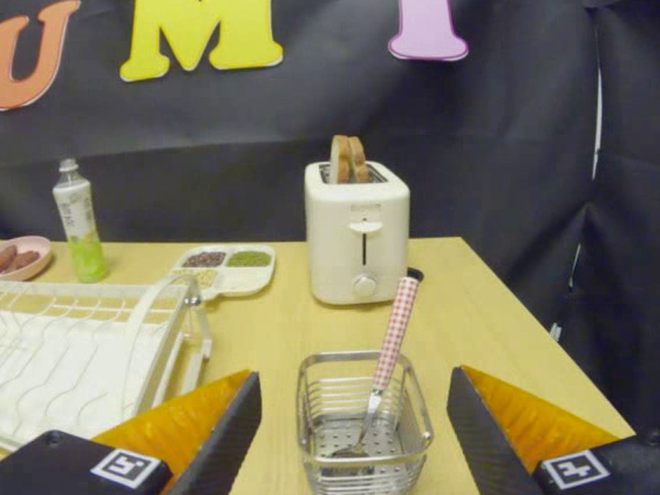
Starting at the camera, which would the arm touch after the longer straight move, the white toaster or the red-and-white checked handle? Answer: The white toaster
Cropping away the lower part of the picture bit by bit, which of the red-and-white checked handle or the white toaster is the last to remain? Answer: The white toaster
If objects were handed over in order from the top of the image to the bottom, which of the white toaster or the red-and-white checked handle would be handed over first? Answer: The white toaster
